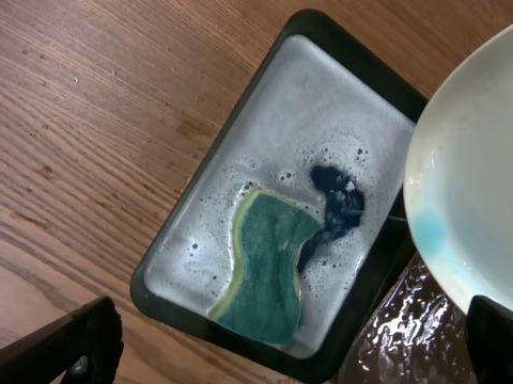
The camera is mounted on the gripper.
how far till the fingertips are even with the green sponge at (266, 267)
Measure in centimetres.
16.3 cm
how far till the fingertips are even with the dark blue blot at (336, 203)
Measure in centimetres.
22.0 cm
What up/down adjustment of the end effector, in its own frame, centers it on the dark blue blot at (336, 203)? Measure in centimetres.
Down: 8.1 cm
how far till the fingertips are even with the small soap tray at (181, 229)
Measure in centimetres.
17.1 cm
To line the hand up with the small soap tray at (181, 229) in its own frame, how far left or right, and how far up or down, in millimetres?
Left: 92 mm / down: 81 mm
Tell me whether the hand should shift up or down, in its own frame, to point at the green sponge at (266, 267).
Down
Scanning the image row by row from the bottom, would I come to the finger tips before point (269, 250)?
Yes
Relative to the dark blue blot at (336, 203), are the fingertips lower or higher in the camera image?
Lower
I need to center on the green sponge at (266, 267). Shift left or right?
Left
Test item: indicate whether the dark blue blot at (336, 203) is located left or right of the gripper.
Right
